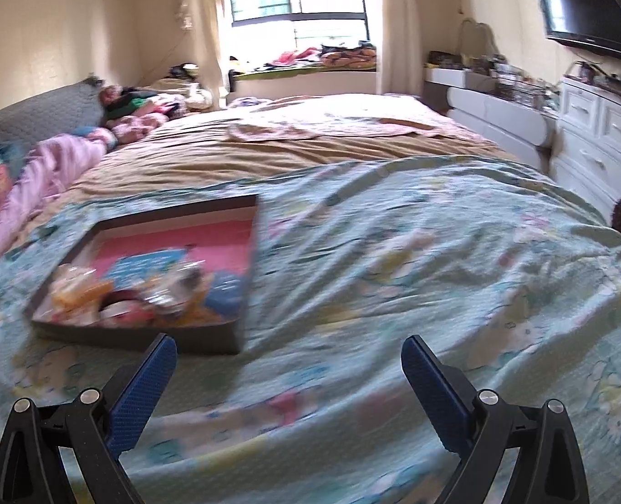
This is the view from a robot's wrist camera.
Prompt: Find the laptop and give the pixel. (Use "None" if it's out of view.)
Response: None

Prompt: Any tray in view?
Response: yes

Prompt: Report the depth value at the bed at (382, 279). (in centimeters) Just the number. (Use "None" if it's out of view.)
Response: 26.3

